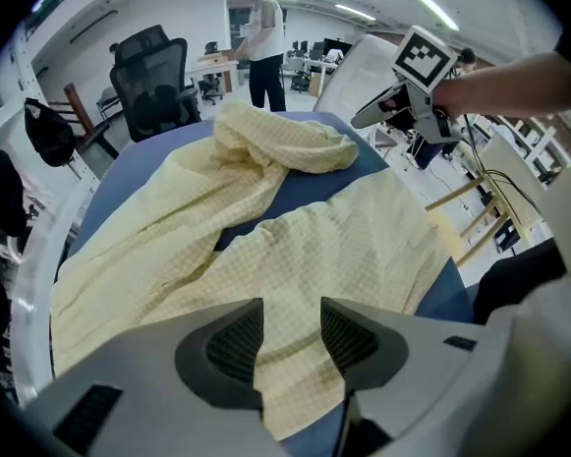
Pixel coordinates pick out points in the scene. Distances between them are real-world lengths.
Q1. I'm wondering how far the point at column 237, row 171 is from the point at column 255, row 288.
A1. 6.1 in

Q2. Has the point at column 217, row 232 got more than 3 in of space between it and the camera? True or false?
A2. True

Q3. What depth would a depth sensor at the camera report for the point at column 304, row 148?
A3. 6.7 in

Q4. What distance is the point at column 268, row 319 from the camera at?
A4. 4.5 in

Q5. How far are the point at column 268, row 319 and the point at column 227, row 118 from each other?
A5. 8.2 in

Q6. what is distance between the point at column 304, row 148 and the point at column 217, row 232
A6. 5.5 in

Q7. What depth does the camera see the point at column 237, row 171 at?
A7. 7.6 in

